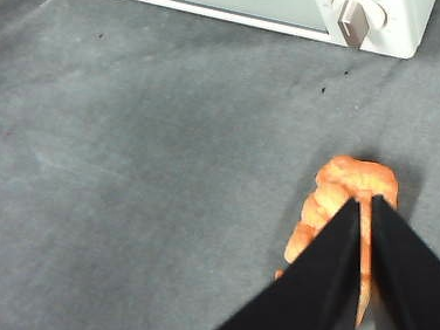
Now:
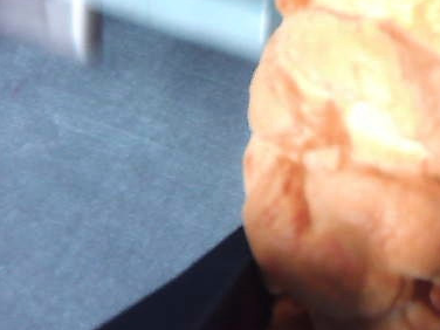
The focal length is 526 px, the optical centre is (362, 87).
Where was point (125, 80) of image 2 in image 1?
[100, 123]
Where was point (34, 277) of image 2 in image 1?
[11, 290]
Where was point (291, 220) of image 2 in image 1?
moved
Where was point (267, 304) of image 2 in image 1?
on the gripper
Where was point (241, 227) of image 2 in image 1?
on the gripper
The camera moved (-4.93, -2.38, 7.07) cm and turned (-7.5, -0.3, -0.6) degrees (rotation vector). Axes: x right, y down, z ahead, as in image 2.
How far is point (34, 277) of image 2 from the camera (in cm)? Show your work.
Same point in image 1: (11, 290)
Lens distortion: small
Corrected for the turn = (11, 290) rotated by (7.5, 0.3, 0.6) degrees = (27, 210)
Parallax in y = 210 - 277 = -67 px
Pixels from centre = 210 - 87 = 123 px
Depth = (focal length * move down - pixels from centre * move ahead) / parallax = (526 * (-2.38) - 123 * 7.07) / (-67) = (-1251.88 - 869.61) / (-67) = -2121.49 / (-67) = 31.7 cm
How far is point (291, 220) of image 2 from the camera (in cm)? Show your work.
Same point in image 1: it moved, so can't triangulate
Depth by eye ~ 8.2 cm
